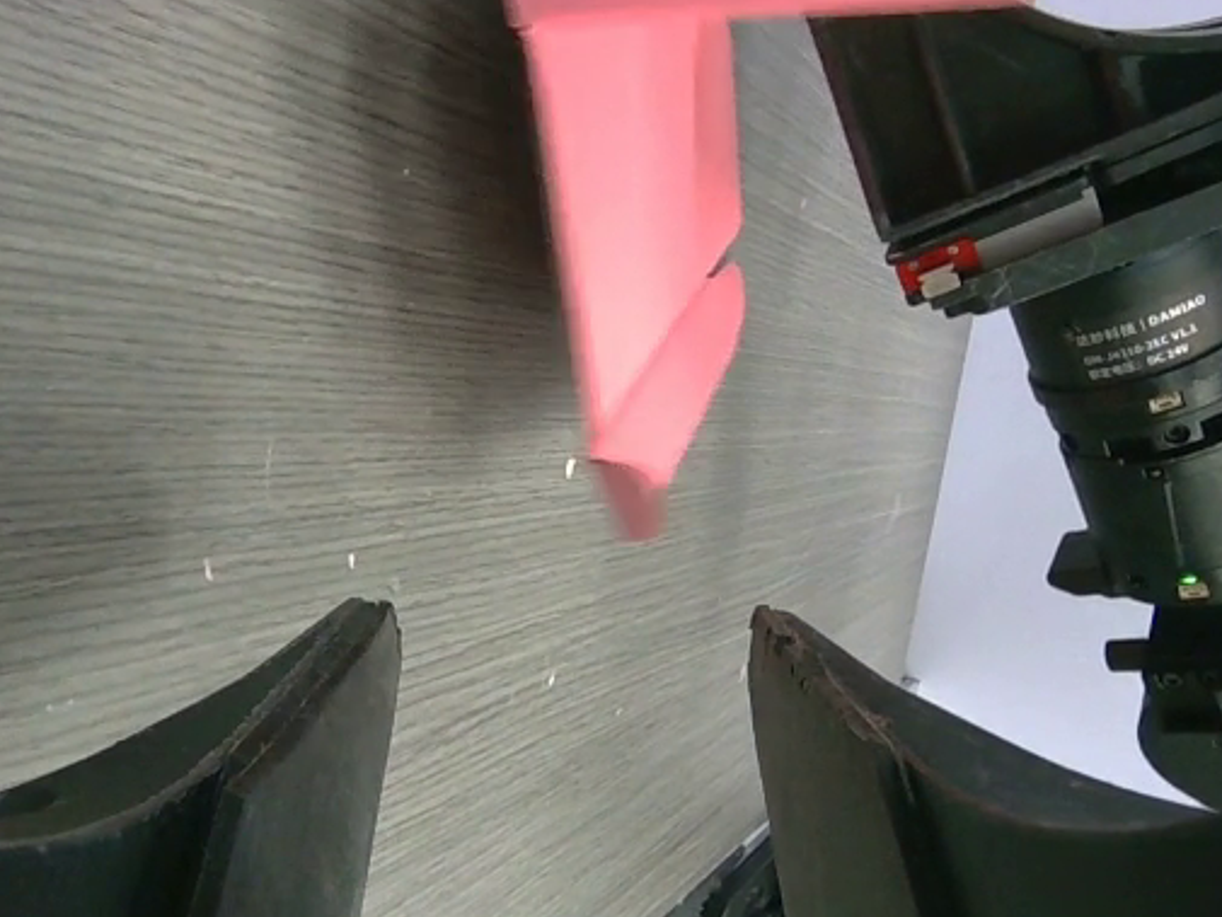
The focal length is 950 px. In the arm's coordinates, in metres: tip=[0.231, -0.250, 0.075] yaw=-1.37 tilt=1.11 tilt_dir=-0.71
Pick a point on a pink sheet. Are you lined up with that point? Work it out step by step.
Pink sheet: pixel (620, 10)
Going straight down, the gripper lands at: (291, 557)
Error right in the picture ≈ 0.020 m
Error up in the picture ≈ 0.091 m
Picture right, in the arm's axes = (cos(yaw), sin(yaw)) = (cos(-1.37), sin(-1.37)) = (0.199, -0.980)
Picture up, in the arm's axes = (-sin(yaw), cos(yaw)) = (0.980, 0.199)
Move = error right · picture right + error up · picture up = 0.020 · (0.199, -0.980) + 0.091 · (0.980, 0.199) = (0.093, -0.001) m
New position = tip + move = (0.231, -0.250) + (0.093, -0.001) = (0.324, -0.251) m
Length of the move = √(0.093² + (-0.001)²) = 0.093 m
Lined up (within 0.02 m)? 0.093 ≥ 0.02, so no
